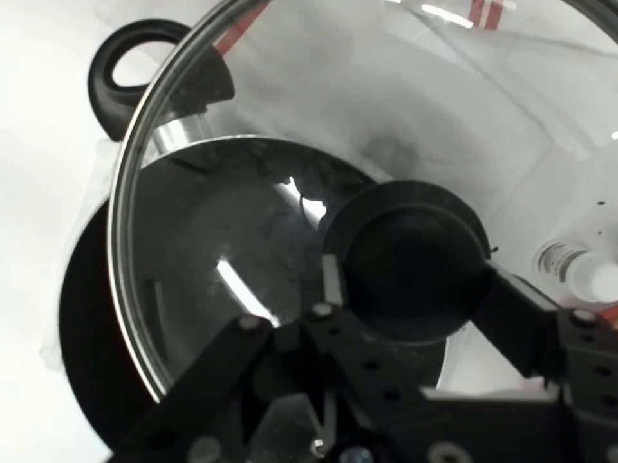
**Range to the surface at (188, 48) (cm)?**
19.6 centimeters

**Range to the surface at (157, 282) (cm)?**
21.1 centimeters

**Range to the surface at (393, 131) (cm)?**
38.5 centimeters

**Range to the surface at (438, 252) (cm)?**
14.6 centimeters

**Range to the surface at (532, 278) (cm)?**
39.6 centimeters

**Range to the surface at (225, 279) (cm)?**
20.7 centimeters

